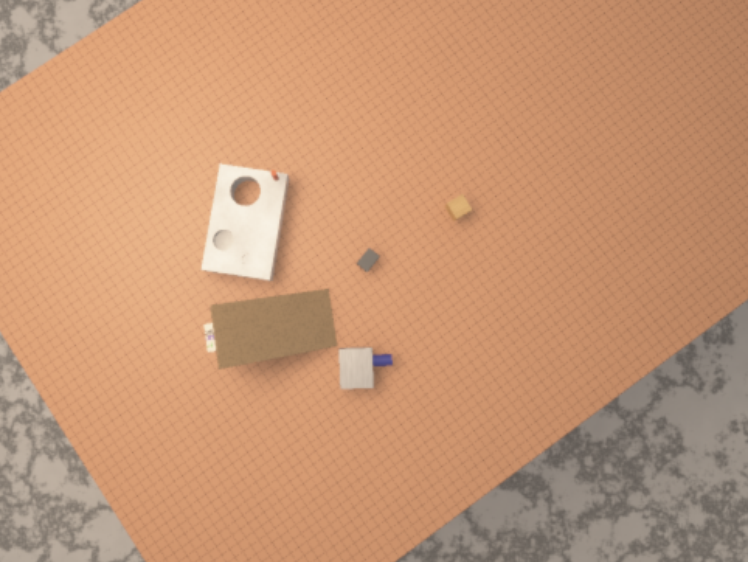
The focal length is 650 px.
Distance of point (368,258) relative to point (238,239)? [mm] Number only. 231
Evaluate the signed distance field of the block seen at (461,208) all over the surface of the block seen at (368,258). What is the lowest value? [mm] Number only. 150
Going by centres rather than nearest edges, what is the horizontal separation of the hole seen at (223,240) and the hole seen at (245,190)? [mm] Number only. 94
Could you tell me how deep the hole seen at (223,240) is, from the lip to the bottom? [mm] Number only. 17
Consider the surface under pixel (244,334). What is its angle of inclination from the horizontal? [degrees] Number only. 32
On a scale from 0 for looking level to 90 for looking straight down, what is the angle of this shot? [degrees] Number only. 86
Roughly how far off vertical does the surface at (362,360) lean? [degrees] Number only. 90
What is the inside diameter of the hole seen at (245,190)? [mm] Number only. 54
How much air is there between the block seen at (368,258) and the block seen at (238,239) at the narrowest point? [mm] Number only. 144
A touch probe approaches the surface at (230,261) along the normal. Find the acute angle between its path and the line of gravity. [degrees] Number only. 0
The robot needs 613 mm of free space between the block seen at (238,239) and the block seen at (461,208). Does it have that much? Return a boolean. False
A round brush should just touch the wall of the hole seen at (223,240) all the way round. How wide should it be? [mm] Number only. 37
